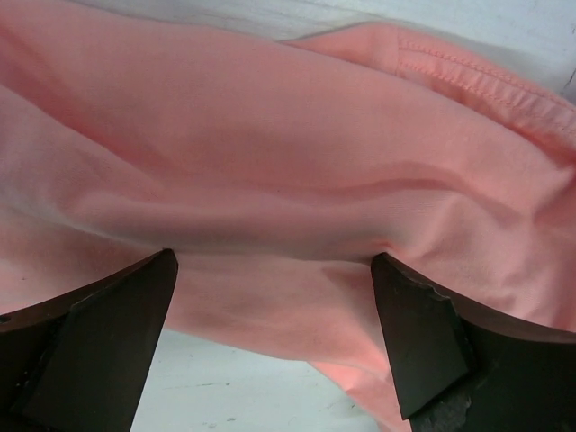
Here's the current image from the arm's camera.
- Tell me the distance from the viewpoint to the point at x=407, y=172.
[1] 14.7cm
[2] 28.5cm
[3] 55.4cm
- [1] 14.7cm
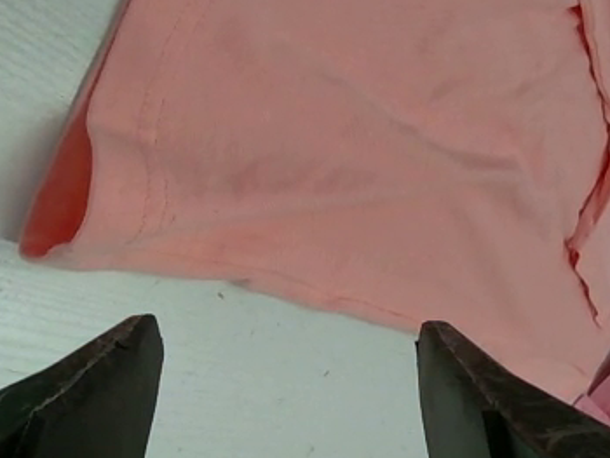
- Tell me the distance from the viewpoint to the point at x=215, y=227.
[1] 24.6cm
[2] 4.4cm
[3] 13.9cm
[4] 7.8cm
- [1] 24.6cm
